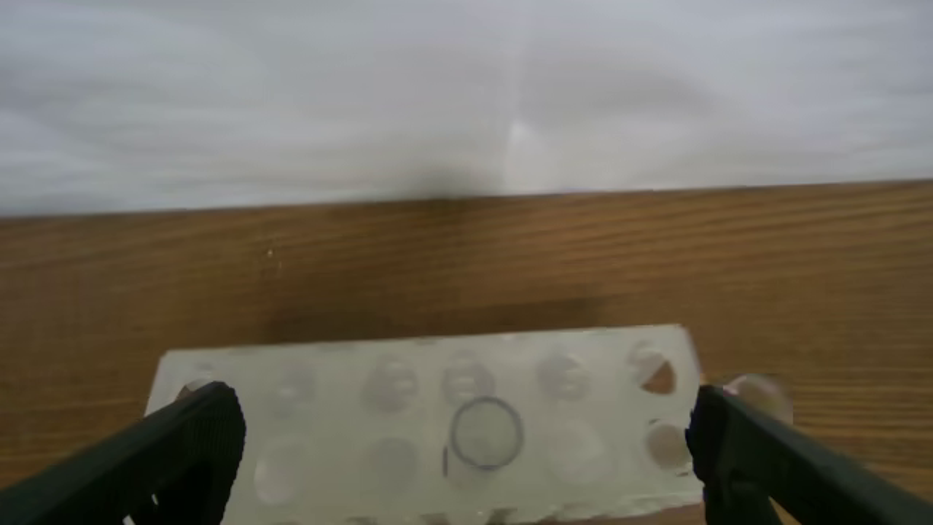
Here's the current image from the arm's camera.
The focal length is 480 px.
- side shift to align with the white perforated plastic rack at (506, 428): Right: 1cm.
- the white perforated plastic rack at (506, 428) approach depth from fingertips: 3cm.
